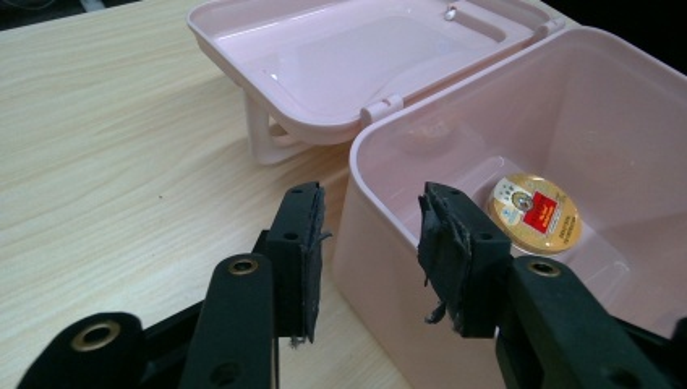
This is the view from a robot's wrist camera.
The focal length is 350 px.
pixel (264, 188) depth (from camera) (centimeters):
28.0
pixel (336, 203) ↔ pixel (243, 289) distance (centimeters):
21.5
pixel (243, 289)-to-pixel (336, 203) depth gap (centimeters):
21.4
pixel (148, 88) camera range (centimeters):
32.4
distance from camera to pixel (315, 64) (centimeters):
23.7
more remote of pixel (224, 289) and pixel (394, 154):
pixel (394, 154)
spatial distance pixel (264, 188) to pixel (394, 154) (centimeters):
12.9
